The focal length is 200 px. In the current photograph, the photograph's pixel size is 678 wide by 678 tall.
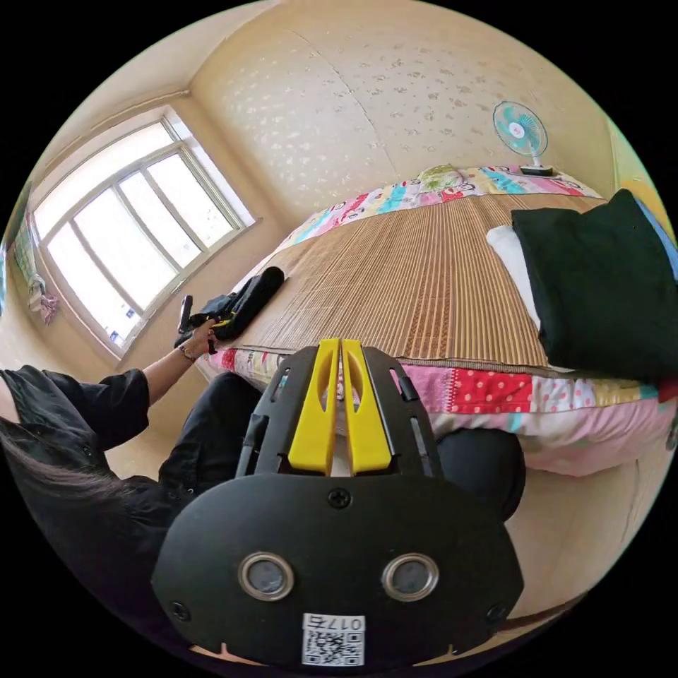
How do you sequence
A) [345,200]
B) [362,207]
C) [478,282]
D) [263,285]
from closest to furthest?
[478,282], [263,285], [362,207], [345,200]

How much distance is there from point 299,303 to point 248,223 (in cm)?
172.9

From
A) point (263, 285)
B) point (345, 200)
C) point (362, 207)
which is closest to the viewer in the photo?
point (263, 285)

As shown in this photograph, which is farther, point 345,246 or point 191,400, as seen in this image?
point 191,400

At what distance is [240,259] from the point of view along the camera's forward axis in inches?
60.11

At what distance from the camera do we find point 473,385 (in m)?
0.211

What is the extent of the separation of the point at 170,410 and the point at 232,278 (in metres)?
1.184

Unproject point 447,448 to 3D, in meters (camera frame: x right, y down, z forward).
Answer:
(0.142, 0.135, 0.219)

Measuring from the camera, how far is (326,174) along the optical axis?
125.9cm

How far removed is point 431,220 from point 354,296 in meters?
0.416

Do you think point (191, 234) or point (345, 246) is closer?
point (345, 246)

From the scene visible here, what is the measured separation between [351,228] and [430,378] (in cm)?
80.3

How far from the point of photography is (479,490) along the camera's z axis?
6.03 inches

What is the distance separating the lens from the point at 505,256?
27.0 centimetres

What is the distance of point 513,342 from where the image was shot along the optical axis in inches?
8.17

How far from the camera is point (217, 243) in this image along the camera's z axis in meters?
1.483

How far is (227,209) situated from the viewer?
4.885ft

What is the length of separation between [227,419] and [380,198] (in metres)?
1.336

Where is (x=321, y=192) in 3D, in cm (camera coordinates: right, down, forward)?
(-16.5, -133.7, 141.0)

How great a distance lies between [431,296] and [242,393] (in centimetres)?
51.5

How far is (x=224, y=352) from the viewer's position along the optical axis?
602 millimetres

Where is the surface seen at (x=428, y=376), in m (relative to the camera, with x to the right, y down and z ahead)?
(0.117, 0.040, 0.247)
